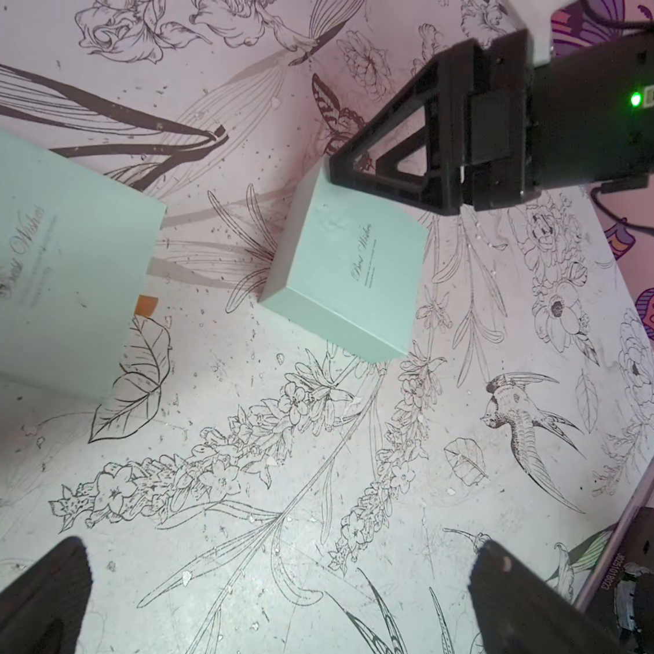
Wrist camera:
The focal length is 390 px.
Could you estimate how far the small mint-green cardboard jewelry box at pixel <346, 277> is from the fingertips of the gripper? 16.6 centimetres
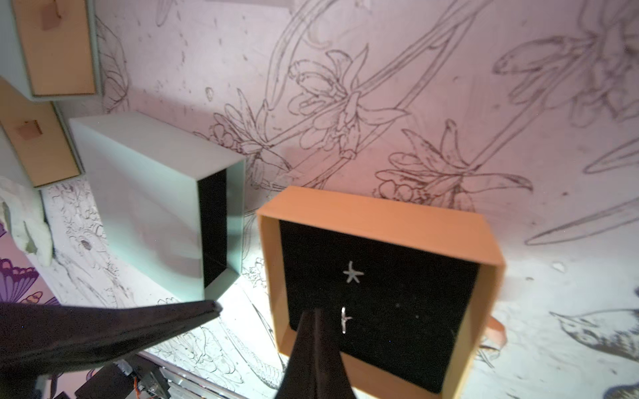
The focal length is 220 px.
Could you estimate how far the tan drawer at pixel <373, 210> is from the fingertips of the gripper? 5.1 centimetres
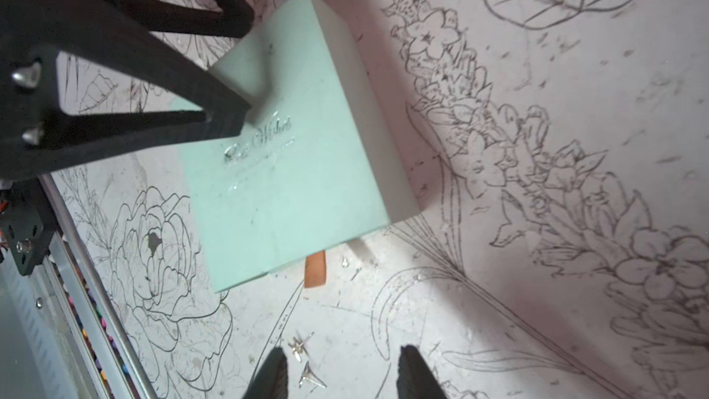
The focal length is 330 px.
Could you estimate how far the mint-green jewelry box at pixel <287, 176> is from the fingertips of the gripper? 6.5 centimetres
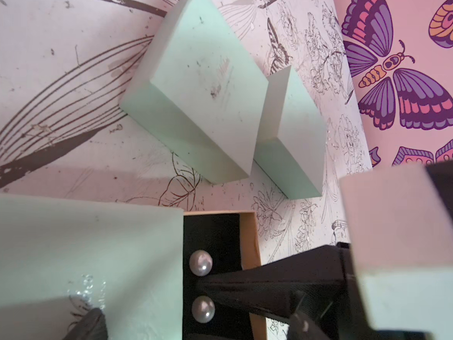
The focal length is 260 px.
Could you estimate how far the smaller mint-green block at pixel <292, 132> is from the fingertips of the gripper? 18.7 centimetres
